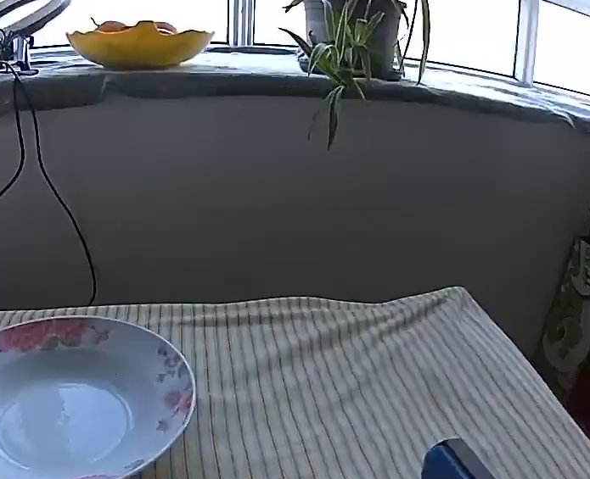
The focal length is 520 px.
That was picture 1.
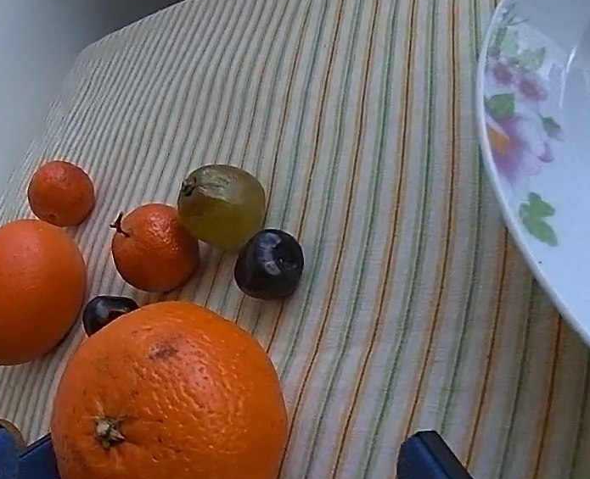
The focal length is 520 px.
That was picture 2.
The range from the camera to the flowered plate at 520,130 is 14.6 cm.
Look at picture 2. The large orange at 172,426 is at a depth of 13.0 cm.
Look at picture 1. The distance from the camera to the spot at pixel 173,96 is 59.0 cm.
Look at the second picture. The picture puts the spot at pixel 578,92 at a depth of 15.1 cm.
